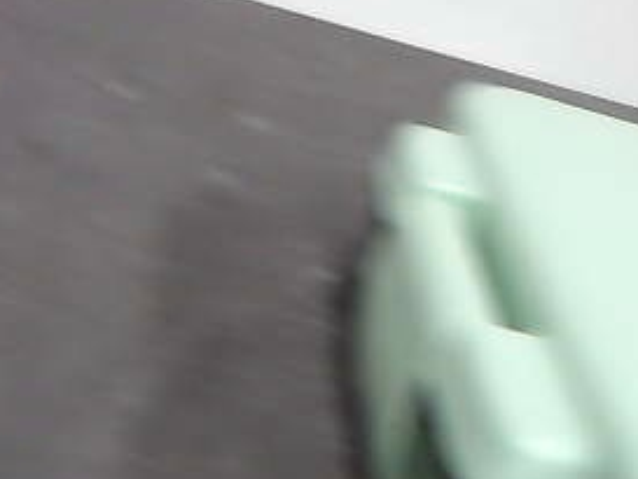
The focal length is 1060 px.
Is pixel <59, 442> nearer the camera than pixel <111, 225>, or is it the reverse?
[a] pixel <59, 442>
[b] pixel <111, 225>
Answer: a
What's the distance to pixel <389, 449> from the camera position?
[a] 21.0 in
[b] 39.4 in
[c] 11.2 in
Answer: c
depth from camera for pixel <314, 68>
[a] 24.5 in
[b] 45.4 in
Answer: a
